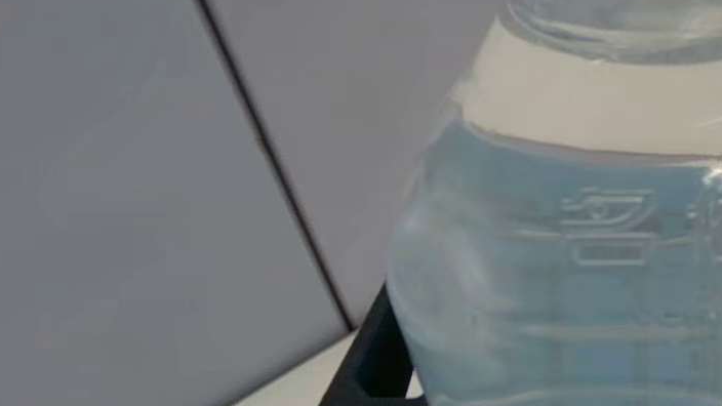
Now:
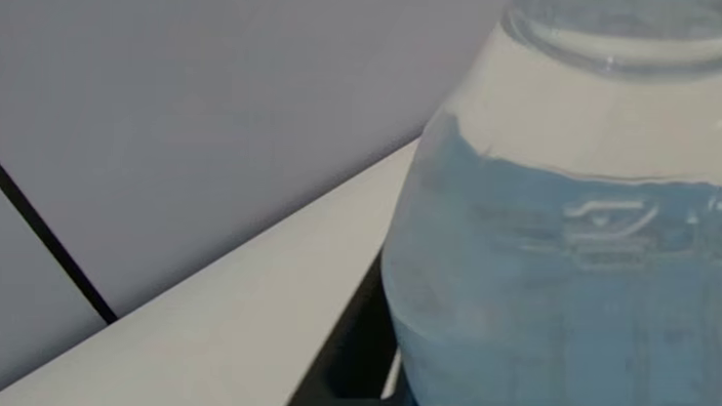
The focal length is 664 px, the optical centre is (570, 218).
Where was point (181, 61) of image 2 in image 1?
[419, 141]
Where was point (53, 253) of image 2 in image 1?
[318, 284]
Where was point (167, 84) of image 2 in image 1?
[408, 159]
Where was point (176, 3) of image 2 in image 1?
[423, 99]
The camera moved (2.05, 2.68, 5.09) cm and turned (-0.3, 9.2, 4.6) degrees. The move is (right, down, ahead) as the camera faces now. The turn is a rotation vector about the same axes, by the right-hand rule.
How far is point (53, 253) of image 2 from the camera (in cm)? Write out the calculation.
Same point in image 1: (318, 284)
Lens distortion: small
Corrected for the turn = (318, 284) rotated by (0.3, -9.2, -4.6) degrees = (194, 312)
Shift in x = 194 - 53 = 141 px
Pixels from centre = 194 - 570 = -376 px
Depth = (focal length * move right - pixels from centre * move ahead) / shift = (664 * 2.05 - (-376) * 5.09) / 141 = (1361.2 - (-1913.84)) / 141 = 3275.04 / 141 = 23.2 cm
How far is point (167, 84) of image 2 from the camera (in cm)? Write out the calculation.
Same point in image 1: (408, 159)
Lens distortion: small
Corrected for the turn = (408, 159) rotated by (0.3, -9.2, -4.6) degrees = (285, 170)
Shift in x = 285 - 167 = 118 px
Pixels from centre = 285 - 570 = -285 px
Depth = (focal length * move right - pixels from centre * move ahead) / shift = (664 * 2.05 - (-285) * 5.09) / 118 = (1361.2 - (-1450.65)) / 118 = 2811.85 / 118 = 23.8 cm
